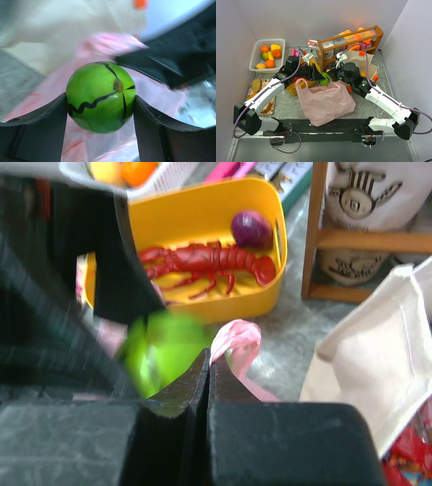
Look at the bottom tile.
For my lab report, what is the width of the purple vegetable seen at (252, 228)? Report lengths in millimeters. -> Approx. 69 millimeters
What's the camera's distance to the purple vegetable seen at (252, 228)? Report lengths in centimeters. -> Approx. 43.7 centimeters
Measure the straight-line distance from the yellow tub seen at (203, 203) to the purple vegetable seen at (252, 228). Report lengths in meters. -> Approx. 0.096 meters
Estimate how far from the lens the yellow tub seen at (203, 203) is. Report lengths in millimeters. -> Approx. 453 millimeters
